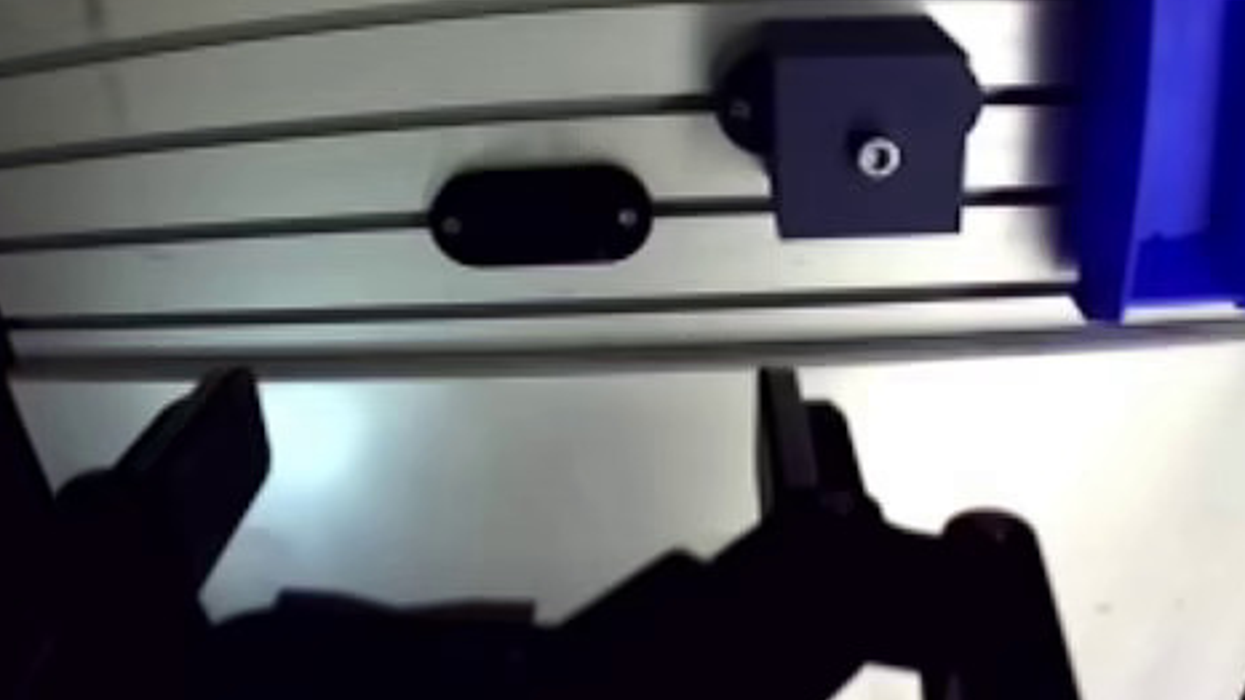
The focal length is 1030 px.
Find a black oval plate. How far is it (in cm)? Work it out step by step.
Location: (557, 215)
Edge pixels: (431, 220), (650, 212)
Size in the image = sqrt((650 - 431)^2 + (220 - 212)^2) = 219 px
Physical size ≈ 10.1 cm
Distance = focal length * physical size / size in the image = 1030 * 10.1 / 219 = 47.5 cm
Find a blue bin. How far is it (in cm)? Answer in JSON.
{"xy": [1211, 49], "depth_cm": 43.5}
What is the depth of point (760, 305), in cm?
50.1
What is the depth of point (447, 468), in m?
0.528
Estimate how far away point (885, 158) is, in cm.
38.4
